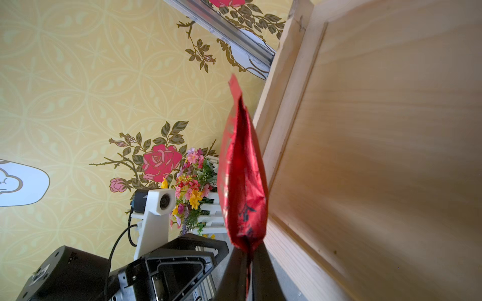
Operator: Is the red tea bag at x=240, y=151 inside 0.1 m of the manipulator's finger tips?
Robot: Yes
